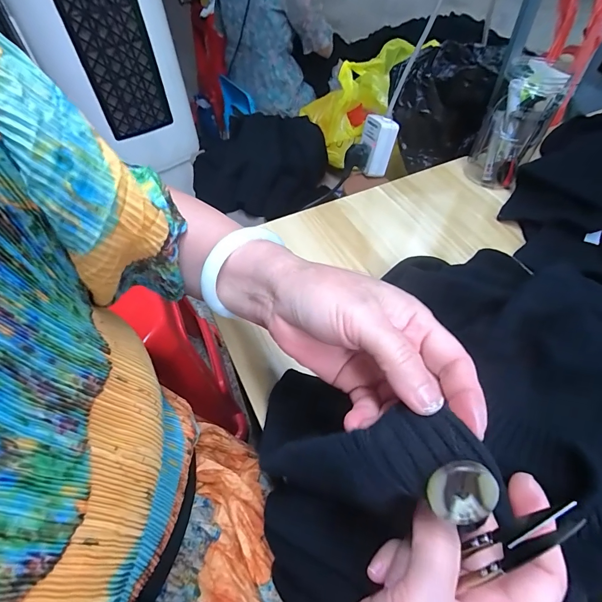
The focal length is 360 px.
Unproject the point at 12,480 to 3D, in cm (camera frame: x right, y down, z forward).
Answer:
(-11.9, 7.5, 14.8)

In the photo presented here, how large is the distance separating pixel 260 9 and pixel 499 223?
1199 mm

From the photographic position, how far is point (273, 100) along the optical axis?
56.48 inches

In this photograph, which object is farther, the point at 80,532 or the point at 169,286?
the point at 169,286

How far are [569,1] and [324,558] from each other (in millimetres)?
858

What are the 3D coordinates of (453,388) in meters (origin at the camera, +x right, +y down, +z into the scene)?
(0.073, 0.042, 0.172)

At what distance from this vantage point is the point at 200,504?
1.120ft

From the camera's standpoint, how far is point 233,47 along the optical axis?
1.38 metres

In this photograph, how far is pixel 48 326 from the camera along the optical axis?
16.8 centimetres

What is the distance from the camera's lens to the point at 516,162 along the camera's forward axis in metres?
0.52

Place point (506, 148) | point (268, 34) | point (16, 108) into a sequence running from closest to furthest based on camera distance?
point (16, 108), point (506, 148), point (268, 34)

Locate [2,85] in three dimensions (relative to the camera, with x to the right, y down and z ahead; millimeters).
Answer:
(-114, -82, 137)

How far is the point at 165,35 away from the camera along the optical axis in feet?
3.30

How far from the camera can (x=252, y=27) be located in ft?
4.13

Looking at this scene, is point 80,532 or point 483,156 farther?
point 483,156

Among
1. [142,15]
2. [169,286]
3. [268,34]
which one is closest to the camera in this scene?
[169,286]

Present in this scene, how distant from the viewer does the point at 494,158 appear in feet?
1.71

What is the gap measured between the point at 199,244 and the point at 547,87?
0.48m

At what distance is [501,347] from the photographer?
0.33m

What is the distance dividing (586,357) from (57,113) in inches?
16.16

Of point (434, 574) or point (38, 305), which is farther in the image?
point (38, 305)

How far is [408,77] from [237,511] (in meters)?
0.64

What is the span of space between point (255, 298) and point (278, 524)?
17.3cm
